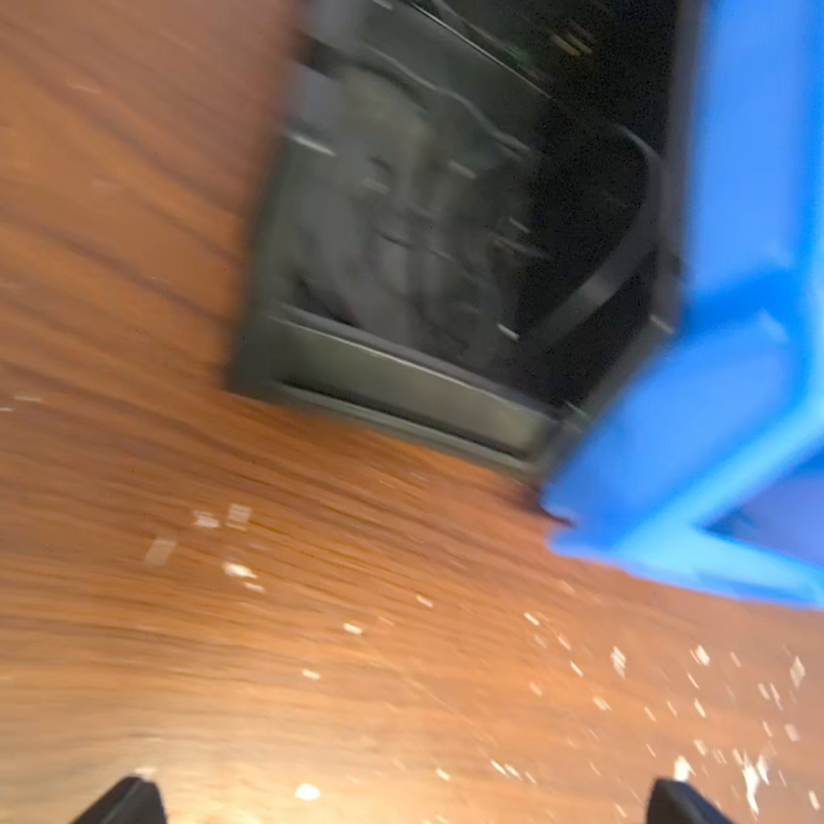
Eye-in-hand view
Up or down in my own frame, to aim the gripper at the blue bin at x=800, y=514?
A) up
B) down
B
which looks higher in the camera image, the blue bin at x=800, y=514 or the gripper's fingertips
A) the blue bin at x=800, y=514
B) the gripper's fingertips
A
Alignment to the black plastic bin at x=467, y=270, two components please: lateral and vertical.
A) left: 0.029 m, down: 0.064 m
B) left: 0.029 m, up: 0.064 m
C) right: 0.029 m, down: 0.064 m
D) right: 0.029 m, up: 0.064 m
D
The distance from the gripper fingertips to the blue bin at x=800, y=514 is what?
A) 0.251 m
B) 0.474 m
A
